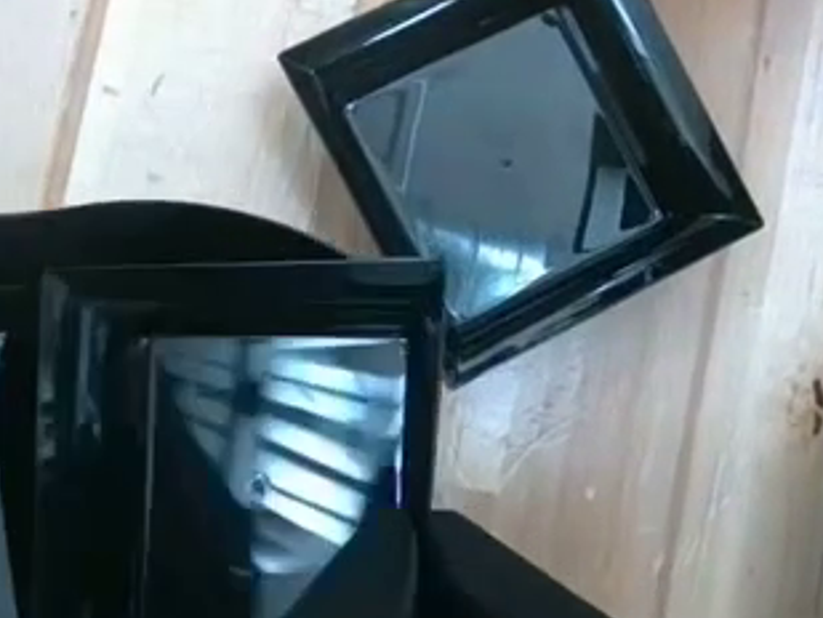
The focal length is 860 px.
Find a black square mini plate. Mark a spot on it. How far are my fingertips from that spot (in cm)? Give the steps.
Where the fingertips would meet: at (423, 541), depth: about 10.9 cm
Black square mini plate: at (499, 94), depth: about 15.3 cm
Forward = object depth - fingertip depth = 15.3 - 10.9 = 4.4 cm
Right of the fingertips: about 1.8 cm
Down from the fingertips: about -7.2 cm
Distance = sqrt(forward^2 + right^2 + down^2) = sqrt(4.4^2 + 1.8^2 + (-7.2)^2) = 8.6 cm
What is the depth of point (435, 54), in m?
0.152
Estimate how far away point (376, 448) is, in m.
0.113
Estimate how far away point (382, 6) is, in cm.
14.7
